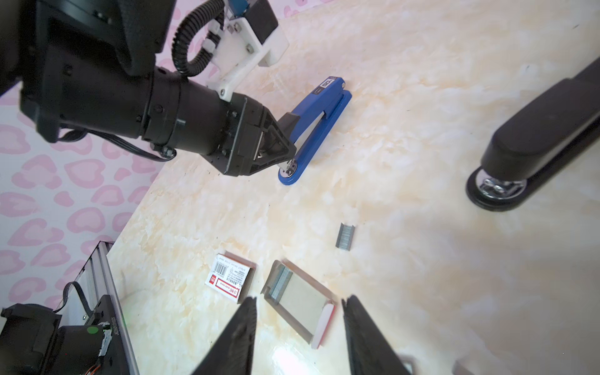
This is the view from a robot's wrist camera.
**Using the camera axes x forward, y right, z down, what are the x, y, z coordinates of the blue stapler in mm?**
(276, 28, -88)

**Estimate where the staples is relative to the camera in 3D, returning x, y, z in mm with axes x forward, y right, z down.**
(220, 50, 48)

